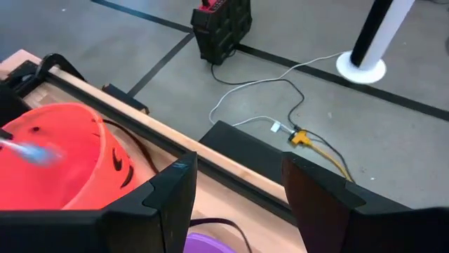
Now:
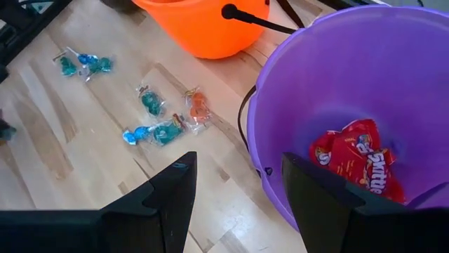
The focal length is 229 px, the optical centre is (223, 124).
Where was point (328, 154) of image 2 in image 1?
out of view
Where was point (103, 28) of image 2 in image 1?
out of view
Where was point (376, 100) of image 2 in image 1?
out of view
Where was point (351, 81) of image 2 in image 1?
out of view
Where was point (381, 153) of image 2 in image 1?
out of view
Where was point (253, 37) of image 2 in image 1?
hidden
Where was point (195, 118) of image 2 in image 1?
out of view
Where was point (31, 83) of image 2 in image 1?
out of view
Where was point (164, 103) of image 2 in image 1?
out of view
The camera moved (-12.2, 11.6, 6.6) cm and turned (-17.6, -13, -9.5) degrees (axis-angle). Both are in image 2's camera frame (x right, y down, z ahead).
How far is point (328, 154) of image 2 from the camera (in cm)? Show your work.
Match in image 1: out of view, so can't triangulate
Depth by eye: about 24.7 cm
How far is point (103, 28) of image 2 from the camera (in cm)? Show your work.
Match in image 1: out of view, so can't triangulate
Depth by eye: about 44.4 cm
